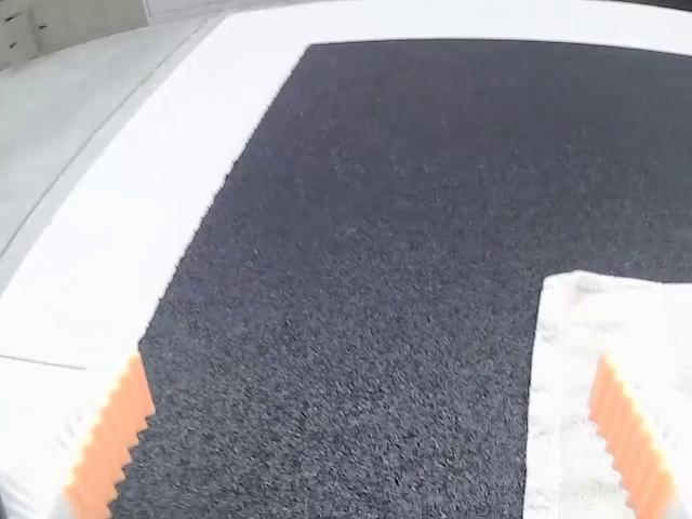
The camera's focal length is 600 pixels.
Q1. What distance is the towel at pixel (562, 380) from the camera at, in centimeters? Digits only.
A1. 32.8

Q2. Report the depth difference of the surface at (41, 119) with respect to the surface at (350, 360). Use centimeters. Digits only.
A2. 233.7

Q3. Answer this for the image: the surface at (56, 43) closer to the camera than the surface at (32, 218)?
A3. No.

